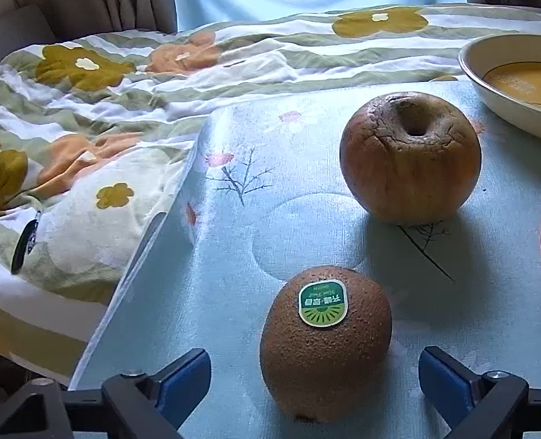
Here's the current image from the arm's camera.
Of pixel <508, 137> and pixel <438, 11>, the one farther from the camera is pixel <438, 11>.
Measured point to point, pixel <495, 204> and pixel <438, 11> are 107 cm apart.
As for pixel <359, 314> and pixel <98, 247>, the farther away is pixel <98, 247>.
Out of pixel <46, 389> and pixel <495, 204>, closest to the camera is pixel <46, 389>.
The distance from the camera to pixel <361, 5> is 142 cm.
